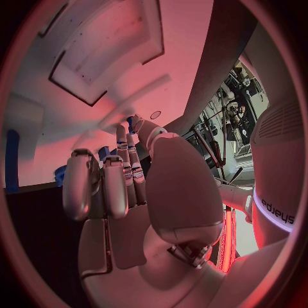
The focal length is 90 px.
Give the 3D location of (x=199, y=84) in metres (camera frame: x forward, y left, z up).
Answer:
(0.144, -0.100, 0.116)

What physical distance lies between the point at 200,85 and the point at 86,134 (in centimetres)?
22.4

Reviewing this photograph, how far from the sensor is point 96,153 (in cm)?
16.2

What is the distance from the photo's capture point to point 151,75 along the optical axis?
82mm

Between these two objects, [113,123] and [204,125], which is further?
[204,125]

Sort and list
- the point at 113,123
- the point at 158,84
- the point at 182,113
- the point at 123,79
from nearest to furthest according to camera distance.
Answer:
1. the point at 123,79
2. the point at 158,84
3. the point at 113,123
4. the point at 182,113

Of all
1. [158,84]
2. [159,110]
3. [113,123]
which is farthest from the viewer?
[159,110]

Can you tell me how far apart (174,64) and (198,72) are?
6.5cm

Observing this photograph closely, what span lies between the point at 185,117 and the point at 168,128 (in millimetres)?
71

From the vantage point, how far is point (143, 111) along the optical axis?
0.13 m

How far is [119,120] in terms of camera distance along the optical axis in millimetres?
120

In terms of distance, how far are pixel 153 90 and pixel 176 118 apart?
0.17 metres

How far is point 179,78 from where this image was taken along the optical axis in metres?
0.10

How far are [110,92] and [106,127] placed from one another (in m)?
0.05

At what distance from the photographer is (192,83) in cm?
12.7

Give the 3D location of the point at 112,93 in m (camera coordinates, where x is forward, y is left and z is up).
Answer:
(0.079, 0.042, 0.052)

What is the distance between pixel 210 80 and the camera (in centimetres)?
14.1

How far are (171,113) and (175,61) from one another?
122 millimetres

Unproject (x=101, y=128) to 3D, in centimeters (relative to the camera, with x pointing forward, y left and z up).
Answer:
(11.4, 7.4, 3.0)

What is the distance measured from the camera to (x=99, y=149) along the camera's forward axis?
156 mm

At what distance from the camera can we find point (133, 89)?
89 mm

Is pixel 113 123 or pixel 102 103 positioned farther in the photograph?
pixel 113 123

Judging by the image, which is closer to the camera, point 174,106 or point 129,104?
point 129,104
